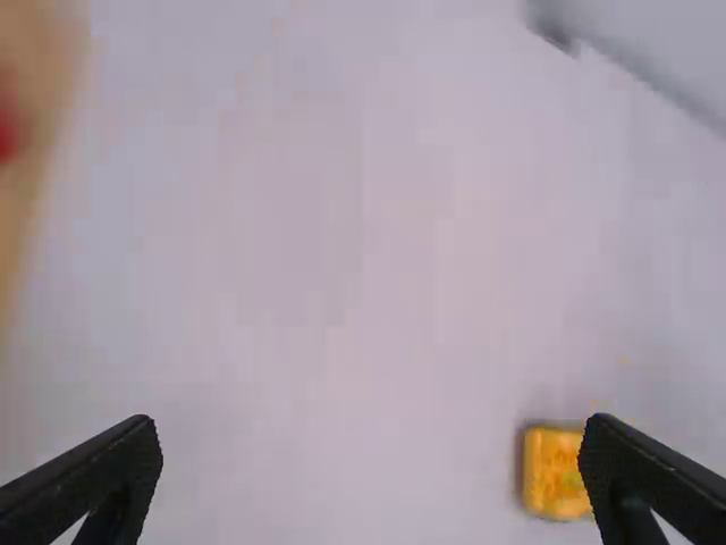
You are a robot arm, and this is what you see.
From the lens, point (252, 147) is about ten inches away.
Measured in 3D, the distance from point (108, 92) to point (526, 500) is fourteen inches.
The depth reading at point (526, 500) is twelve inches.
